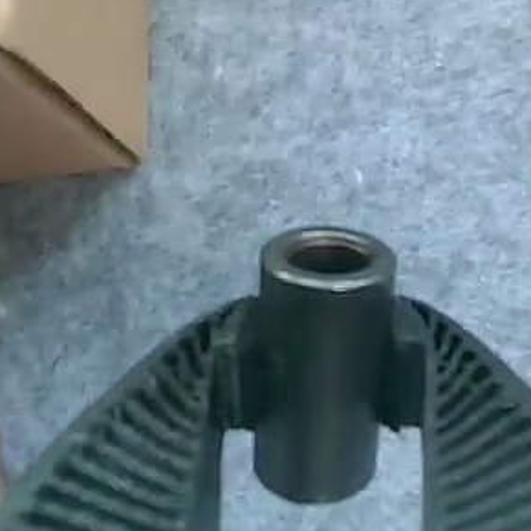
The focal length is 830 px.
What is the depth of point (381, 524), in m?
0.17
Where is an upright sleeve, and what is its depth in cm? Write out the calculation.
Pixel: (319, 427)
Endpoints: (310, 502), (322, 228)
Size in pixels = sqrt((322 - 310)^2 + (502 - 228)^2) = 274 px
Physical size: about 3.9 cm
Depth = focal length * physical size / size in pixels = 830 * 3.9 / 274 = 11.8 cm
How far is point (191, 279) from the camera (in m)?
0.19
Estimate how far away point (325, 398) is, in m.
0.11
